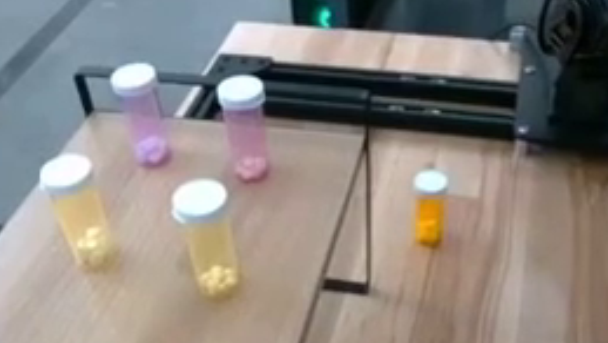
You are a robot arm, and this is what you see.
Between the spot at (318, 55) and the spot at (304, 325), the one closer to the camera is the spot at (304, 325).
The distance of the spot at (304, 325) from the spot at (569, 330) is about 9.9 inches.
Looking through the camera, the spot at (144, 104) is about 18.5 inches away.
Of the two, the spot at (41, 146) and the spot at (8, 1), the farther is the spot at (8, 1).
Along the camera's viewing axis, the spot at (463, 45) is 33.5 inches out.
